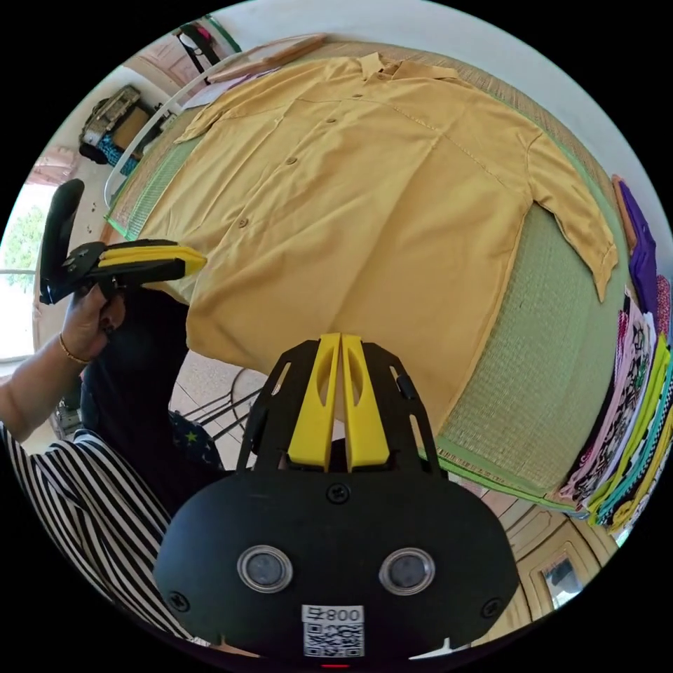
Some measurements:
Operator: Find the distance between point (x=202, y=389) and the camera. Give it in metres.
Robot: Approx. 0.976 m.
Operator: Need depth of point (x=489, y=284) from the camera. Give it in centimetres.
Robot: Approx. 15.3 cm.
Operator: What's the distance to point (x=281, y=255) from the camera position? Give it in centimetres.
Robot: Approx. 18.5 cm.
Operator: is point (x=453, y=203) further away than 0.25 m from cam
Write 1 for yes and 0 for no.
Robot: 0
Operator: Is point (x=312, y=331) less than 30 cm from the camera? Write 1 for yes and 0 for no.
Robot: 1
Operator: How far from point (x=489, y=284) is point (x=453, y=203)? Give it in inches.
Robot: Approx. 3.6 in.
